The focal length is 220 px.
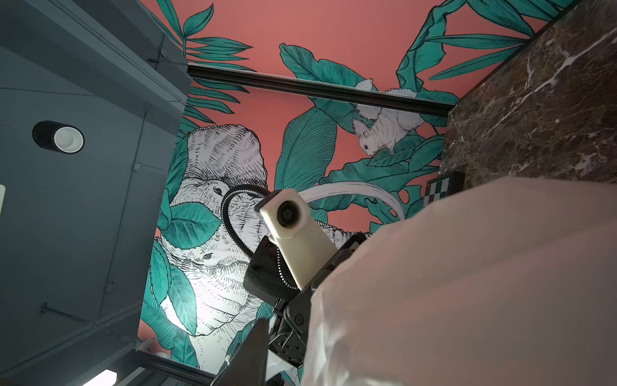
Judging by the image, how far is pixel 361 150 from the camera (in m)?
0.75

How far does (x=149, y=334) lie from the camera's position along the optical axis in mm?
797

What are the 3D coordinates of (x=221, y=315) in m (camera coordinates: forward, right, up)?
(0.762, -0.294, -0.385)

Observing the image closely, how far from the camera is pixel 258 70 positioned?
77.7 centimetres

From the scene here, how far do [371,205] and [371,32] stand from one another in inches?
17.93

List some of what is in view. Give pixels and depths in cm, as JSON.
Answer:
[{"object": "checkerboard", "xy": [444, 188], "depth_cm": 56.4}]

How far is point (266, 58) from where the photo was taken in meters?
0.70

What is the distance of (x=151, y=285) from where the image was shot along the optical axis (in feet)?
2.63

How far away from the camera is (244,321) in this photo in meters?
0.75

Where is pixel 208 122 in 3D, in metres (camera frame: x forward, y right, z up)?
(0.815, -0.368, 0.266)

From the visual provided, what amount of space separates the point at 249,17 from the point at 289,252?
24.53 inches

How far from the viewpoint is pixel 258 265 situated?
0.859ft

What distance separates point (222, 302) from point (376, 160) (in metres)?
0.71

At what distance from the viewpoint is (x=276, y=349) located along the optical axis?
0.07 m

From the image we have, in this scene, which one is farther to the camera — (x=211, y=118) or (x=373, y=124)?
(x=211, y=118)

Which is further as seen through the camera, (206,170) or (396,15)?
(206,170)

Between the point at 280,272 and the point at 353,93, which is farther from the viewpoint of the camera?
the point at 353,93

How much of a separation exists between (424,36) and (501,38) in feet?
0.49
